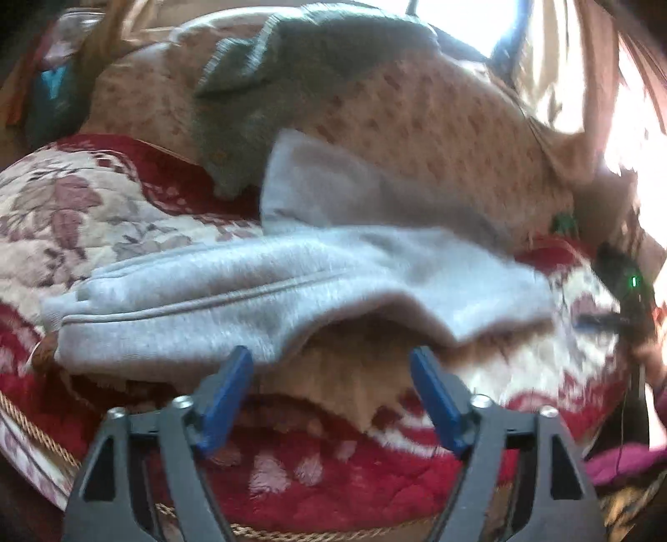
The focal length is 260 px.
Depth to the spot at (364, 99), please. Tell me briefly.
Close to 46 cm.

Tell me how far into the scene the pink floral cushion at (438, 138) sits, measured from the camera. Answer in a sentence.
It's 51 cm away.

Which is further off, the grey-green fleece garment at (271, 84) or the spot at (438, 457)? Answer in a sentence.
The grey-green fleece garment at (271, 84) lies farther out.

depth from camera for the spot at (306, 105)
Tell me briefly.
Roughly 43 cm.

